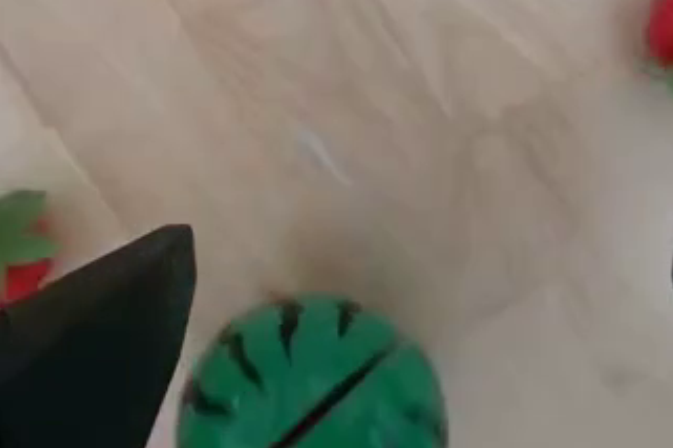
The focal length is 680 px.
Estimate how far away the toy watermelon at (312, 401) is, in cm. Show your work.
Real size ≈ 5.4 cm
Edges: (183, 401), (441, 401)
Apparent size = 441 − 183 = 258 px
Depth = focal length × real size / apparent size = 680 × 5.4 / 258 = 14.2 cm
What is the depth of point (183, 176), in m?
0.19
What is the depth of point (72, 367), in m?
0.07
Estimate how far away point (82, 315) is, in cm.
7.3
